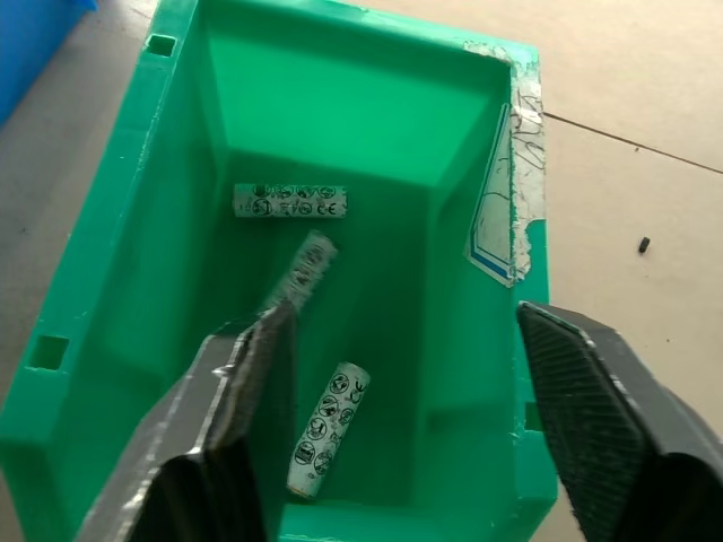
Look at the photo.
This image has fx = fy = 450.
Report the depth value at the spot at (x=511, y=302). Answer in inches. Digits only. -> 4.9
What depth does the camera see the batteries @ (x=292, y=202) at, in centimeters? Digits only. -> 20.1
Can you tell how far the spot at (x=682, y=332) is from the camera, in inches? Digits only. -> 8.5
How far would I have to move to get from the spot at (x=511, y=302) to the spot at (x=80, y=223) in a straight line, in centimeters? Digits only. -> 11.5
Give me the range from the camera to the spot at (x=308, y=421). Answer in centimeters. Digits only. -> 16.9
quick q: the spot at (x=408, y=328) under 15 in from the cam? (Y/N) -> Y.
